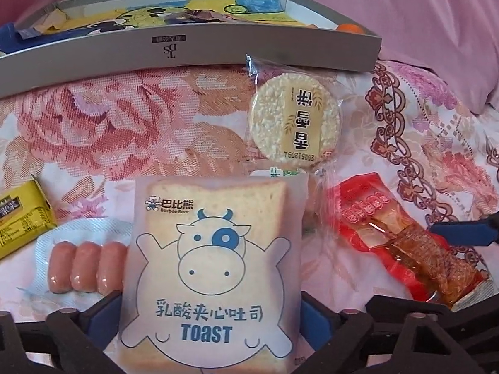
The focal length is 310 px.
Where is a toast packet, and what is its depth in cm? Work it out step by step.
Location: (210, 263)
Edge pixels: (125, 269), (299, 279)
Apparent size = sqrt((299 - 125)^2 + (279 - 269)^2) = 174 px
Physical size: about 8.2 cm
Distance from the camera = focal length * physical size / apparent size = 310 * 8.2 / 174 = 14.6 cm
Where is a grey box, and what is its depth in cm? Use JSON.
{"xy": [173, 57], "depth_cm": 20.5}
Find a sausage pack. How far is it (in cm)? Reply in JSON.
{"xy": [85, 263], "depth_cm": 16.4}
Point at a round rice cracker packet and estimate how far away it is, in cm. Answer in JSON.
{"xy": [295, 118], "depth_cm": 21.3}
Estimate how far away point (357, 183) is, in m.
0.220
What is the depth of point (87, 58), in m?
0.193
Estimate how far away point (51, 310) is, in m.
0.154
